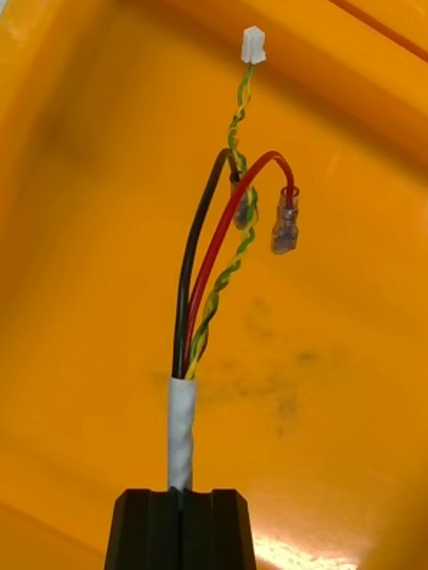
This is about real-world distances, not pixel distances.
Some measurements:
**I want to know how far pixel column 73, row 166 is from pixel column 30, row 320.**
Close to 79 mm.

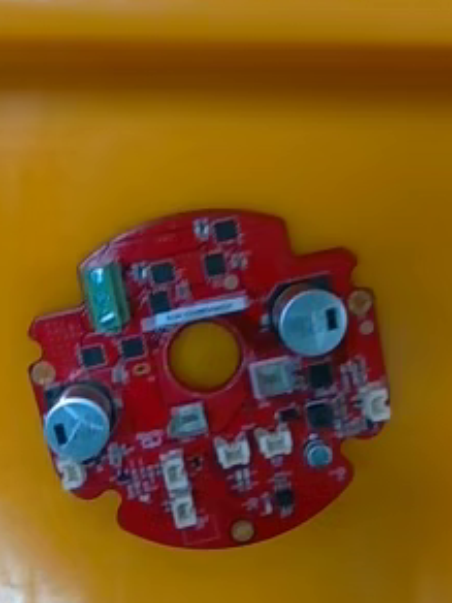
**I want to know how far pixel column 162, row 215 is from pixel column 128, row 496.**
Close to 75 mm.

